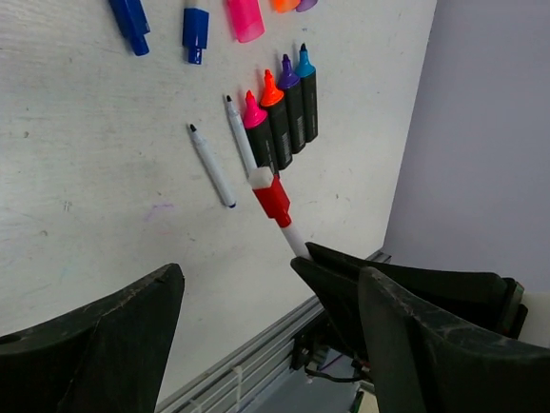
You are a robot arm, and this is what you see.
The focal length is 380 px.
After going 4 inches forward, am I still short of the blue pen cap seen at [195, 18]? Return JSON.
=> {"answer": true}
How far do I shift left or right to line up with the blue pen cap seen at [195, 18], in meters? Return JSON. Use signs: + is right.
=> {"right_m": -0.053}
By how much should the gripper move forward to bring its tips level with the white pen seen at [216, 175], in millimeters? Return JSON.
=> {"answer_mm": 148}
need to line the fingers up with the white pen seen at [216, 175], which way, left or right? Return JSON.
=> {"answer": "left"}
